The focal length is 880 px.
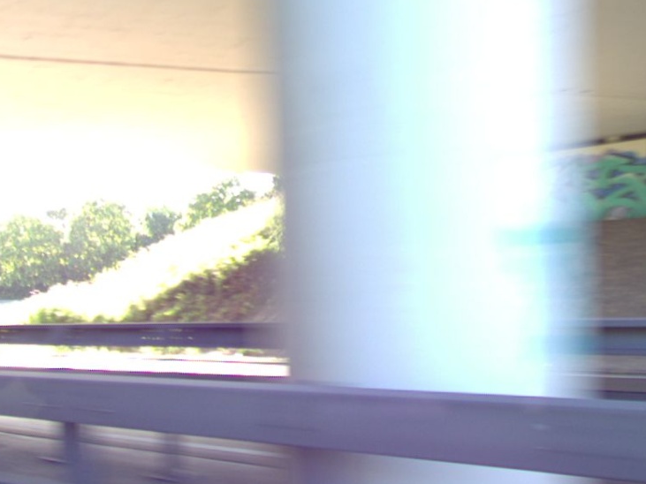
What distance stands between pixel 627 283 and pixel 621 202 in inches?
176

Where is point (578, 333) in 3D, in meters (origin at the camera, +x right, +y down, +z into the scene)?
(6.17, 2.21, 22.14)

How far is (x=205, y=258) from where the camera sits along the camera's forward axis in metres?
34.5

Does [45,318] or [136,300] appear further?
[136,300]

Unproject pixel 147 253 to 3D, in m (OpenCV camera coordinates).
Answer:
(-7.44, 0.46, 36.66)

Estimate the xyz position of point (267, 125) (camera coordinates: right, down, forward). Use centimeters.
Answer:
(-24, -46, 369)

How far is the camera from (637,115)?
24.6 metres

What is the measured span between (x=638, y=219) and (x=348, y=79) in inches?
941

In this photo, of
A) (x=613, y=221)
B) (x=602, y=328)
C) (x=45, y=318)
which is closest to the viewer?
(x=45, y=318)

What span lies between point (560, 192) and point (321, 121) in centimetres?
2569

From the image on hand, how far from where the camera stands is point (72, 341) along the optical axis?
7.35 m

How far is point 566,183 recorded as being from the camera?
91.8 feet

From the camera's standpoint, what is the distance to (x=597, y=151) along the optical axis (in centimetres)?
2742

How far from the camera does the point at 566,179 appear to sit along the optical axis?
28.0 m

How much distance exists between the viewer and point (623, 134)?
2760cm

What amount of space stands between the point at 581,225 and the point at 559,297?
138 inches

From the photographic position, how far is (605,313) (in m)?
22.4

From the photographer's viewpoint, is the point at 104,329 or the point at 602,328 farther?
the point at 602,328

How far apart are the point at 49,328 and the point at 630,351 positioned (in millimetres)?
16297

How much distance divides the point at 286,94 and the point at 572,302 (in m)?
21.0

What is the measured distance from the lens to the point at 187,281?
32.6 meters

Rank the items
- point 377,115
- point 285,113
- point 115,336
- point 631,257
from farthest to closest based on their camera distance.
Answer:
point 631,257 → point 115,336 → point 285,113 → point 377,115

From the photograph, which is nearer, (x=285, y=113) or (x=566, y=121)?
(x=285, y=113)
